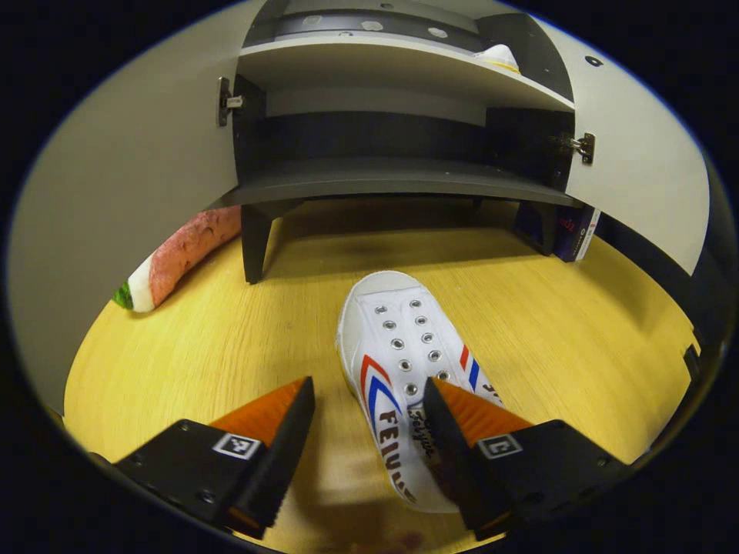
Prompt: What distance is pixel column 280, row 287 from the camera at? I need it in cm. Round it. Write numbers in words.
Response: Twenty-seven centimetres.

Prompt: What distance is pixel column 370, row 372 from the camera at? I need it in cm. Round it. Write numbers in words.
Response: Fourteen centimetres.

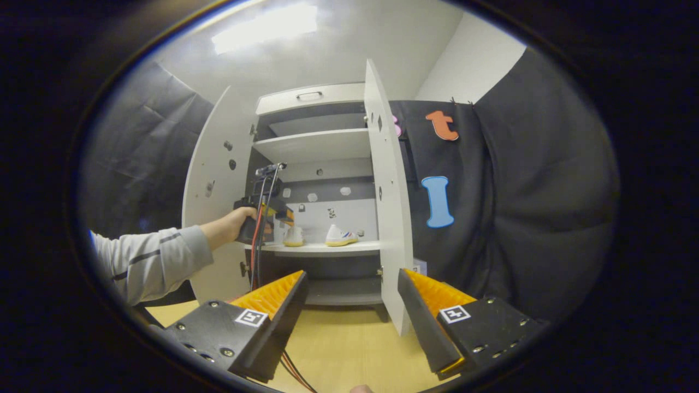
Prompt: What distance is pixel column 416, row 141 from the camera at? I need it in cm. Round it. Write numbers in words.
Response: Ninety-four centimetres.

Prompt: What distance is pixel column 421, row 190 from the camera at? I need it in cm. Round it. Write numbers in words.
Response: Eighty-nine centimetres.

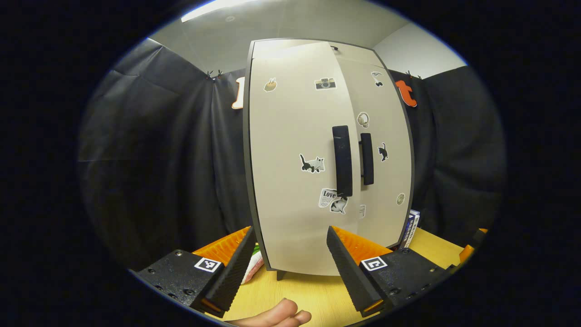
Prompt: What distance is pixel column 238, row 155 from the camera at? I need it in cm. Round it. Write numbers in words.
Response: Seventy-eight centimetres.

Prompt: What distance is pixel column 175, row 168 from the camera at? I need it in cm. Round it. Write numbers in words.
Response: Forty-seven centimetres.

